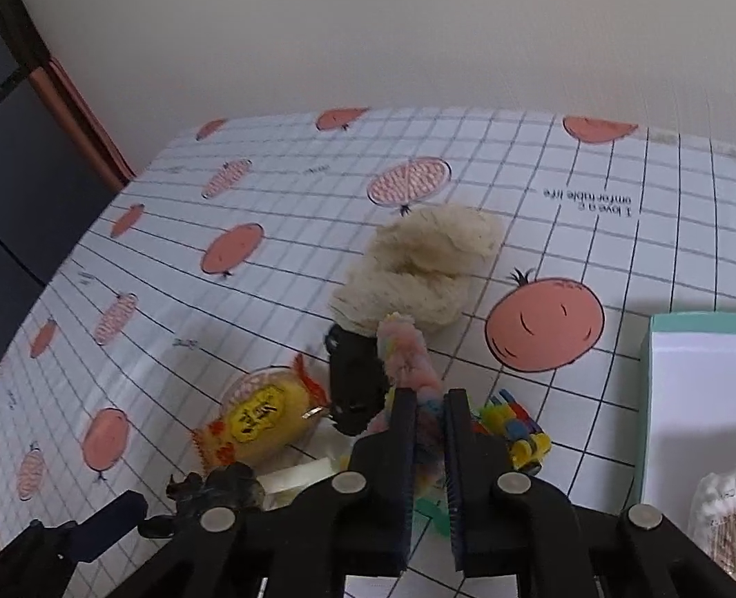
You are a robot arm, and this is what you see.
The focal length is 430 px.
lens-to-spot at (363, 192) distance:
36.4 centimetres.
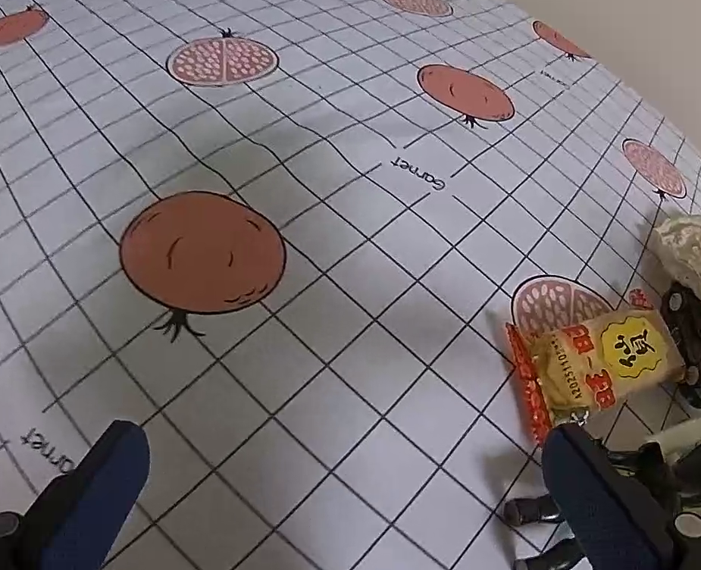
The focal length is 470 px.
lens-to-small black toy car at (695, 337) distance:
19.7 centimetres.
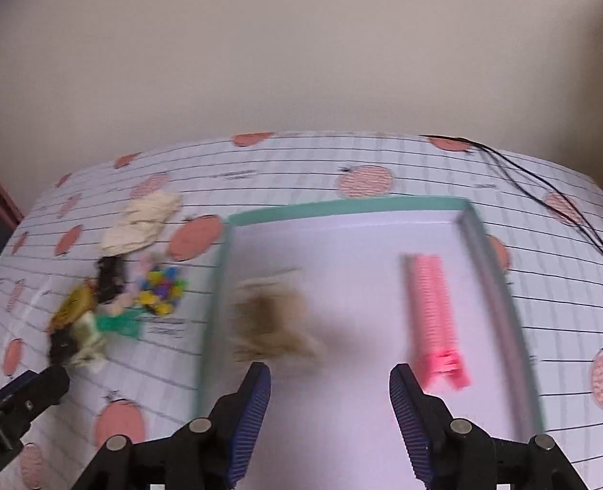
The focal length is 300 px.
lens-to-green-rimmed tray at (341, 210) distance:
27.0 centimetres.
